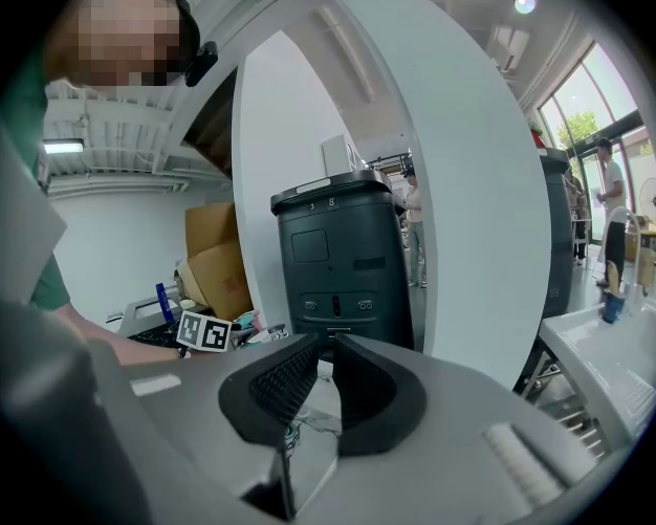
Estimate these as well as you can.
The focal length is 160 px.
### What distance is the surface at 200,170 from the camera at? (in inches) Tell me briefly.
In this image, the depth of the surface at 200,170 is roughly 77.3 in.

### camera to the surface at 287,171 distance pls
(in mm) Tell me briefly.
The surface at 287,171 appears at a camera distance of 1006 mm.

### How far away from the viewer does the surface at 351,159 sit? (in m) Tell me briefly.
Along the camera's viewing axis, the surface at 351,159 is 1.435 m out.

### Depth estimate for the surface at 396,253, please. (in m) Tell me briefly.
Looking through the camera, the surface at 396,253 is about 0.544 m away.

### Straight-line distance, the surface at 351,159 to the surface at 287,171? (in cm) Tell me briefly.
Measured in 3D, the distance from the surface at 351,159 to the surface at 287,171 is 79.0 cm.

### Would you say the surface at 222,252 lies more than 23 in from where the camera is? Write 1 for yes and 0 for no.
1

